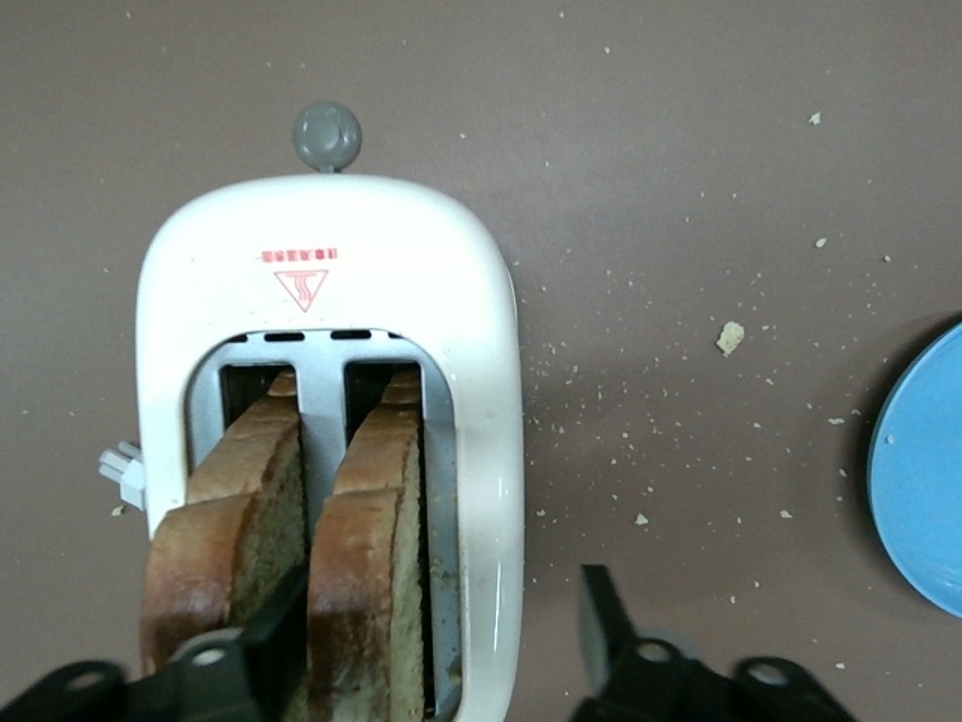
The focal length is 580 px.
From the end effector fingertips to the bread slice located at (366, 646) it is 4 centimetres.
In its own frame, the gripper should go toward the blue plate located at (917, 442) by 27 centimetres to the right and 0 centimetres up.
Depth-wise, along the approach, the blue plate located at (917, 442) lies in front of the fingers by 18 centimetres.
